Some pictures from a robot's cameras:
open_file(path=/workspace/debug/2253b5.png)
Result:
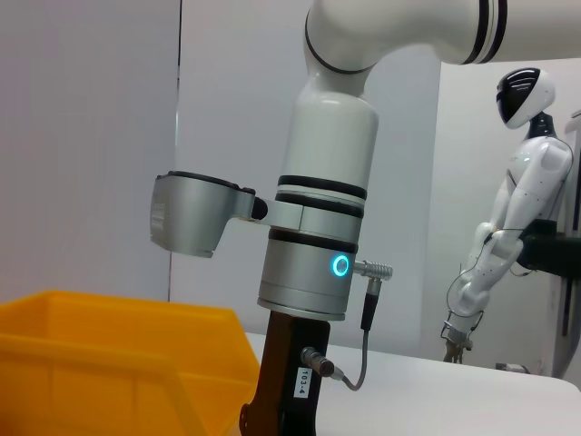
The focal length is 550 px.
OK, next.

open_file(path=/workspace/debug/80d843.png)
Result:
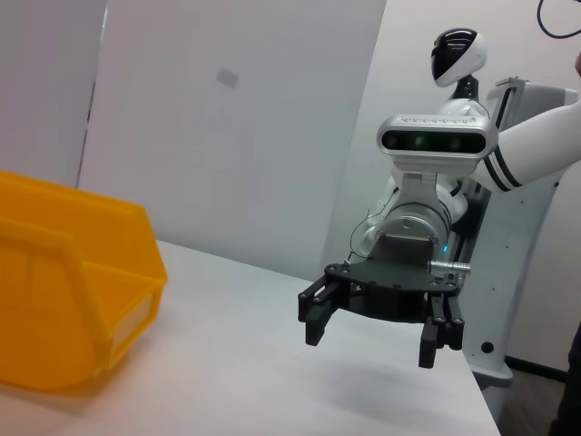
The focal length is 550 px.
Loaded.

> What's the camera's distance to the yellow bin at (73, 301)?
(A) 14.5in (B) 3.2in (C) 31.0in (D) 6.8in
(A) 14.5in
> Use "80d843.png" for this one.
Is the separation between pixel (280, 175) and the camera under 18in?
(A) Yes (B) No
(B) No
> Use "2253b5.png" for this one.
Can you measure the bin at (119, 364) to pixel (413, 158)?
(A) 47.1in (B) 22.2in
(B) 22.2in
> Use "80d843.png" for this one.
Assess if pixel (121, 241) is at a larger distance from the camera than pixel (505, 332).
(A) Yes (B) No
(B) No
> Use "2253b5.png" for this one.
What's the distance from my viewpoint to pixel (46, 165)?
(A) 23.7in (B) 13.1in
(A) 23.7in
